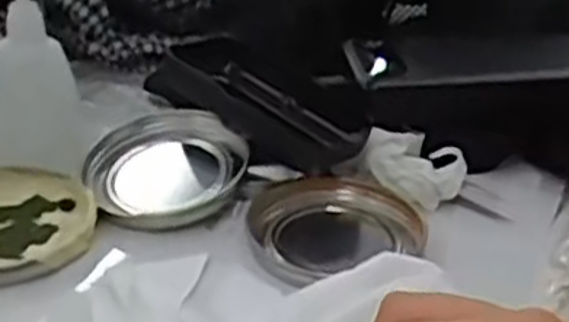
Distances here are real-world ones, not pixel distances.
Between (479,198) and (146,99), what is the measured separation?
18.4 centimetres

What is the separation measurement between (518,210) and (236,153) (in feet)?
0.454

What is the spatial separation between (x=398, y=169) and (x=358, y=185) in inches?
0.83

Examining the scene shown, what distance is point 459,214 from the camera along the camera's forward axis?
450mm

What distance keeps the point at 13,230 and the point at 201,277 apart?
0.299 feet

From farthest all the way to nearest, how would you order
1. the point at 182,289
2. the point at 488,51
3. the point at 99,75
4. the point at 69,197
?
the point at 99,75
the point at 488,51
the point at 69,197
the point at 182,289

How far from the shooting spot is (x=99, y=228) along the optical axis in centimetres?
43.0

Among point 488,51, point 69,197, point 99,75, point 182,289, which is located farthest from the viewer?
point 99,75

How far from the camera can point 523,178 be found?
18.82 inches

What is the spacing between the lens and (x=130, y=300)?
374mm

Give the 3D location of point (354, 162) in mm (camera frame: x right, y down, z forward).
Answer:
(34, 1, 468)

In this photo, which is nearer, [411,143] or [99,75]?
[411,143]

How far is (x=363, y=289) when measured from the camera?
368mm

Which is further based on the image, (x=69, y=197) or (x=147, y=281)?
(x=69, y=197)

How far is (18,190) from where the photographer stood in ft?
1.465

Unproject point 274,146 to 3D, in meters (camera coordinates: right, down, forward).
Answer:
(-0.005, -0.007, 0.454)

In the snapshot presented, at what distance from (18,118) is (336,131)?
15.4cm

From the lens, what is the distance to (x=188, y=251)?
41.0 centimetres

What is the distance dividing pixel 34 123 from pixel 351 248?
0.535 ft

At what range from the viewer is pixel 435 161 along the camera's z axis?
462 millimetres

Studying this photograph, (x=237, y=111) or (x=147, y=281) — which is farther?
(x=237, y=111)

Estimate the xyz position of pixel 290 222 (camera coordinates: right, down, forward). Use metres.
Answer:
(0.003, 0.028, 0.443)

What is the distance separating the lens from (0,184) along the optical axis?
44.6cm
